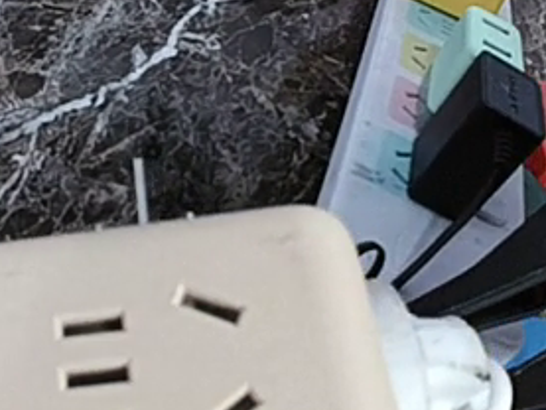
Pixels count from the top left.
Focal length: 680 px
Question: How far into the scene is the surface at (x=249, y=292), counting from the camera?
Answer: 3.2 in

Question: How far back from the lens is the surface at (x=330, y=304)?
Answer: 3.2 in

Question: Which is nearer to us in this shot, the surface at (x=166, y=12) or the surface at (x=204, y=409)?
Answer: The surface at (x=204, y=409)

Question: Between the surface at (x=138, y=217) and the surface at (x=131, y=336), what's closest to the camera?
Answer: The surface at (x=131, y=336)

